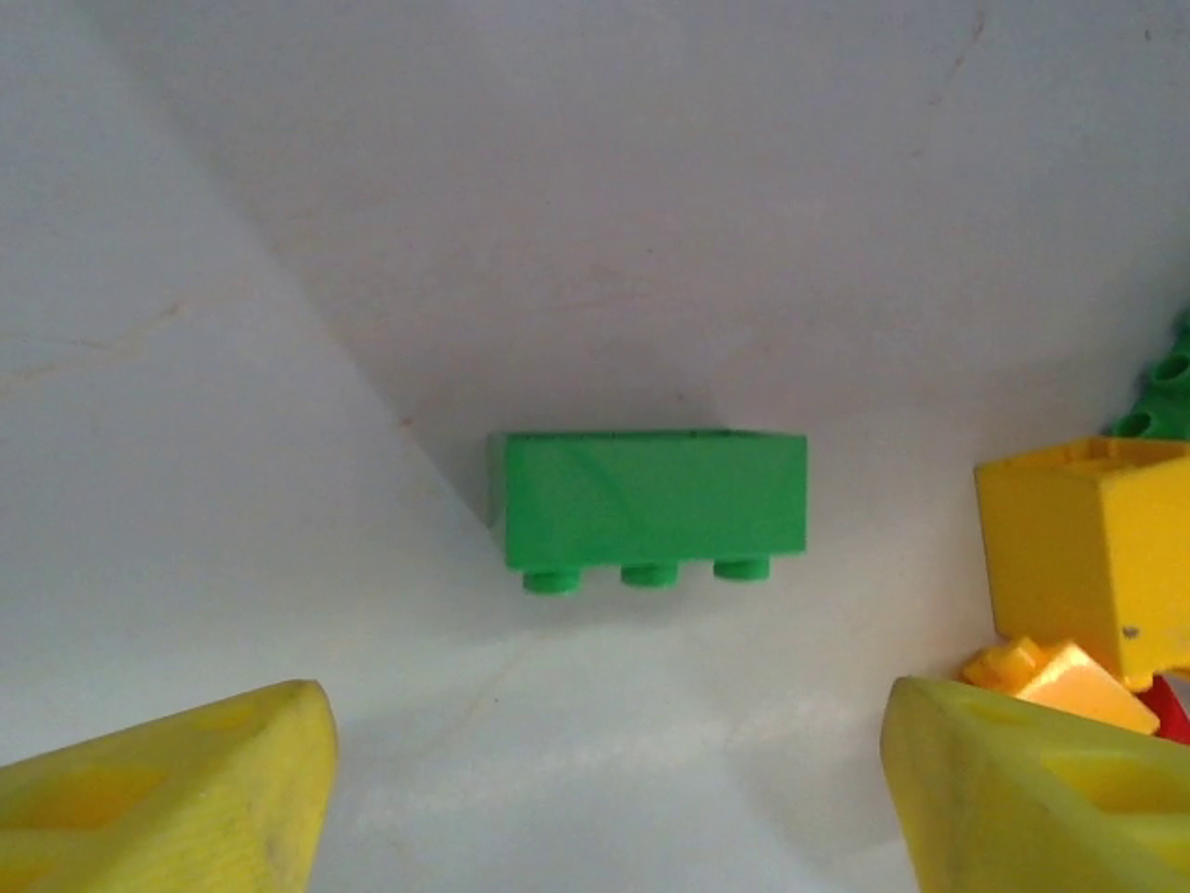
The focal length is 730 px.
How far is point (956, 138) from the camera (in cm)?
15.2
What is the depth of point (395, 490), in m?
0.131
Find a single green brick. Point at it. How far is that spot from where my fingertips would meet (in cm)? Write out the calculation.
Where the fingertips would meet: pixel (608, 717), depth ≈ 9.4 cm
Single green brick: pixel (651, 499), depth ≈ 10.9 cm
Forward = object depth - fingertip depth = 10.9 - 9.4 = 1.5 cm
Right of the fingertips ≈ 0.7 cm
Down from the fingertips ≈ -2.7 cm
Straight-line distance = sqrt(forward^2 + right^2 + down^2) = sqrt(1.5^2 + 0.7^2 + (-2.7)^2) = 3.2 cm
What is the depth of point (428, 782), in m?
0.135
